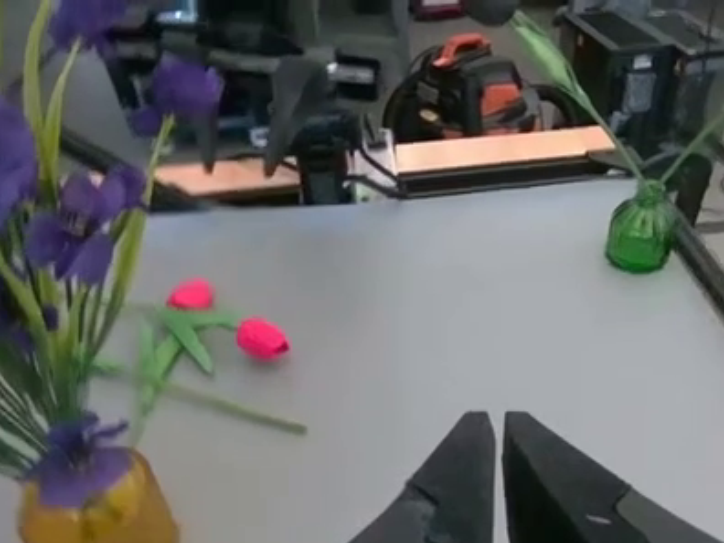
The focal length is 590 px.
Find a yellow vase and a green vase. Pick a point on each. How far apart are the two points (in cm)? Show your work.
Yellow vase: pixel (123, 529), depth ≈ 33.7 cm
Green vase: pixel (638, 240), depth ≈ 57.6 cm
Offset across the image ≈ 42.7 cm
Depth offset = 57.6 - 33.7 = 23.9 cm
Distance = √(offset across the image² + depth offset²) = √(42.7² + 23.9²) = 48.9 cm
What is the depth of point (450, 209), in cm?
67.7
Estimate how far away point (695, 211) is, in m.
0.72
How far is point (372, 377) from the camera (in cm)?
50.1
